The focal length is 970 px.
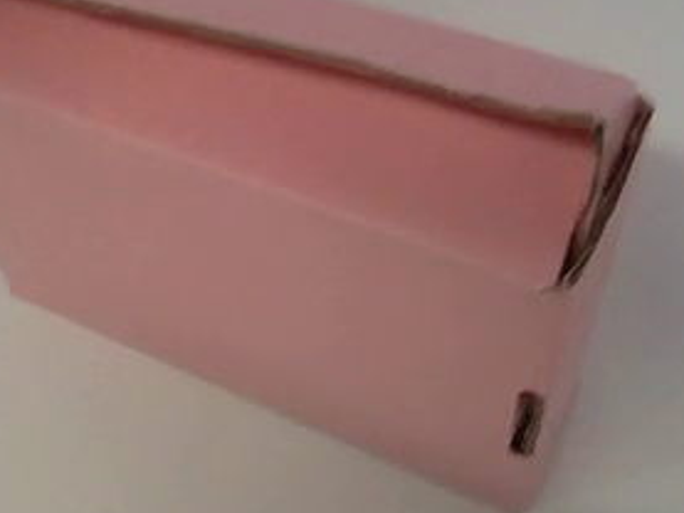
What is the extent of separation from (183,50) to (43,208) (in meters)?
0.057

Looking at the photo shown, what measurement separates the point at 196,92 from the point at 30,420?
117mm

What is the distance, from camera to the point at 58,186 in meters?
0.194

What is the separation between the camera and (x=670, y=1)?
1.025ft

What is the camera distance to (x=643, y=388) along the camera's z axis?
0.786ft

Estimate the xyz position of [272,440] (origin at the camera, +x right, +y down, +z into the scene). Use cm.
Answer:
(-1.7, 4.4, 23.7)

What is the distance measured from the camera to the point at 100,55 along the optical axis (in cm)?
17.4

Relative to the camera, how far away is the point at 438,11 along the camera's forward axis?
1.044 feet

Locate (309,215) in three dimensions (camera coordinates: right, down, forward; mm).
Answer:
(-5, -7, 159)

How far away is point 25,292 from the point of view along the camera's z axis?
25.5 centimetres

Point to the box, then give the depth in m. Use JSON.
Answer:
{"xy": [260, 225], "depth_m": 0.169}

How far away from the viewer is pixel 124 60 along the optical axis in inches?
6.80

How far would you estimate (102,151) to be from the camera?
0.174 m

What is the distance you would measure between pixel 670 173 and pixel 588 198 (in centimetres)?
14.1

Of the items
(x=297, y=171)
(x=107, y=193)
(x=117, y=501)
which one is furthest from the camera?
(x=117, y=501)

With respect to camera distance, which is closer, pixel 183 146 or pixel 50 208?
pixel 183 146

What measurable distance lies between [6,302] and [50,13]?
0.110 m

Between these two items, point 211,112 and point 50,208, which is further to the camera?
point 50,208
